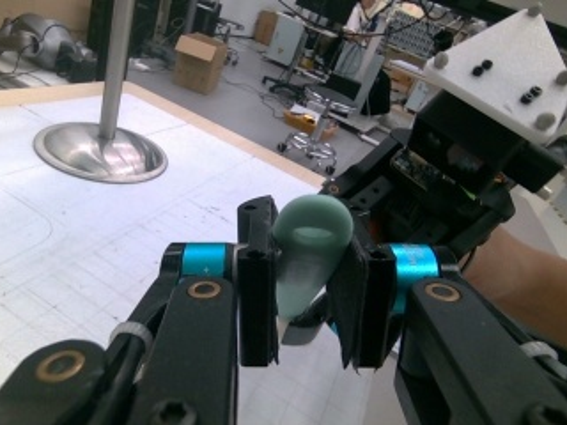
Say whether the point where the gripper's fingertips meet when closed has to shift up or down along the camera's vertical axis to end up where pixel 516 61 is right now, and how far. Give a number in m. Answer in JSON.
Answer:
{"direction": "up", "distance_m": 0.069}

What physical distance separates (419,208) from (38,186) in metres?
0.339

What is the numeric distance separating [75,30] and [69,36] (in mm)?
752

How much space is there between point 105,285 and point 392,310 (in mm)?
257

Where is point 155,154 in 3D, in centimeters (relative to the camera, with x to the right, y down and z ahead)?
(-16.2, -7.3, 47.7)

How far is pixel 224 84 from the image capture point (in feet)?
10.968

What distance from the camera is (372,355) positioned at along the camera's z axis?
3.42 inches

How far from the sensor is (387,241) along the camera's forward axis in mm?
200

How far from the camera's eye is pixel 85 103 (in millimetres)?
545

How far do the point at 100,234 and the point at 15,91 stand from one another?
32.0cm

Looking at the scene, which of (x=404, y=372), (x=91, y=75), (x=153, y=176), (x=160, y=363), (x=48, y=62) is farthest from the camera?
(x=91, y=75)

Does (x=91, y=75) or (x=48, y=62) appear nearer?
(x=48, y=62)

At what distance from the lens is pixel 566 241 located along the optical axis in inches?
113.64

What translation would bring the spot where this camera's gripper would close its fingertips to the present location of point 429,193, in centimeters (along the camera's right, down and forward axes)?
(6.6, -1.6, 7.2)

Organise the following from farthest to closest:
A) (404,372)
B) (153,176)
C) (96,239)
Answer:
(153,176)
(96,239)
(404,372)

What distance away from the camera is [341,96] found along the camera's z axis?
7.516 ft

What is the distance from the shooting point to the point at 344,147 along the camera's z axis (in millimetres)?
3037

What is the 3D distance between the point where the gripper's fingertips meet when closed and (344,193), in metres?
0.087

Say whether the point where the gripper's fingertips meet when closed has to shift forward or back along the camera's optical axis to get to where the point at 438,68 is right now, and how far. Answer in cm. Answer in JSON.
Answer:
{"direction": "forward", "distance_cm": 4.3}

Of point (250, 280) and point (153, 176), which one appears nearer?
point (250, 280)

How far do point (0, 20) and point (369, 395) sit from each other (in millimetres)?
2973

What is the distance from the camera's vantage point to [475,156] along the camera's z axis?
161 mm

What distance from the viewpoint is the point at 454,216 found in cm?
18.5

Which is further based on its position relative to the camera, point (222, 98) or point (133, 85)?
point (222, 98)

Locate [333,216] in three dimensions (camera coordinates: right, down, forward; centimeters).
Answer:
(1.1, 0.1, 8.9)

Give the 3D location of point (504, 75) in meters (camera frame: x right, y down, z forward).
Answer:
(0.087, -0.054, 0.156)

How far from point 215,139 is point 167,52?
302.8cm
